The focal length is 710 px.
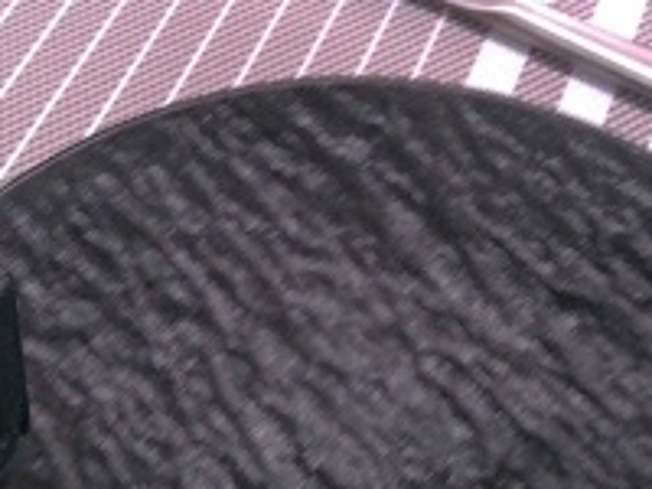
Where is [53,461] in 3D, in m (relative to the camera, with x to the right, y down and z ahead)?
(-0.049, 0.039, 0.124)

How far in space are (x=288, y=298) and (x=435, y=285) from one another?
2.9 centimetres

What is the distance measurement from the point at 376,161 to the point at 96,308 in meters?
0.061

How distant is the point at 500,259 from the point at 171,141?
0.069 meters

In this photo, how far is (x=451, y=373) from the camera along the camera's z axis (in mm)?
134

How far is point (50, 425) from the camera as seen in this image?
0.414 feet

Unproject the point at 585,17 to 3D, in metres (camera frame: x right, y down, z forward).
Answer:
(0.065, -0.057, 0.180)

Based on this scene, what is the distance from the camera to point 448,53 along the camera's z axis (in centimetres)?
17.5

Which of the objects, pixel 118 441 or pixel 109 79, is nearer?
pixel 118 441

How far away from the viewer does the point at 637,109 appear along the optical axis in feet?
0.559

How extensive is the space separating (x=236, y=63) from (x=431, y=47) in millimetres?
48

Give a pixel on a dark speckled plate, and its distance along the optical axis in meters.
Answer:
[399, 383], 0.133 meters

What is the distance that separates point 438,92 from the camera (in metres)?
0.143

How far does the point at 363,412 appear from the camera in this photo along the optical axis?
0.432 ft

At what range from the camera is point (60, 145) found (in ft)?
0.537

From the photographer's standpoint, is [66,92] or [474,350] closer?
[474,350]

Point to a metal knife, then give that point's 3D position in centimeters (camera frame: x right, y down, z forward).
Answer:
[526,8], at (4.9, -5.8, 17.5)

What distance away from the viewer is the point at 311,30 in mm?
177
